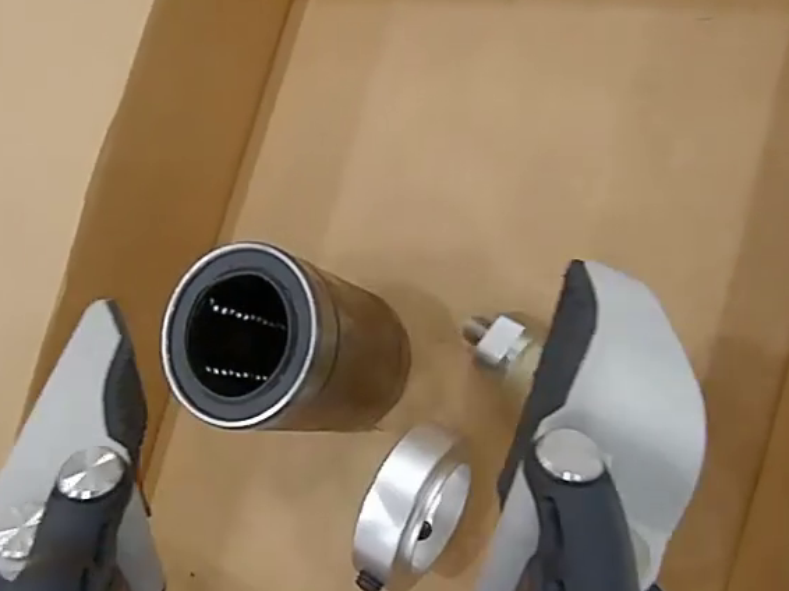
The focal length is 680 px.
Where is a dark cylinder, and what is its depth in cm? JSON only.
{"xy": [236, 329], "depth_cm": 19.9}
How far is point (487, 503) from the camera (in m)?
0.210
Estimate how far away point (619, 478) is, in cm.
8.6
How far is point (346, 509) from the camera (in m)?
0.230
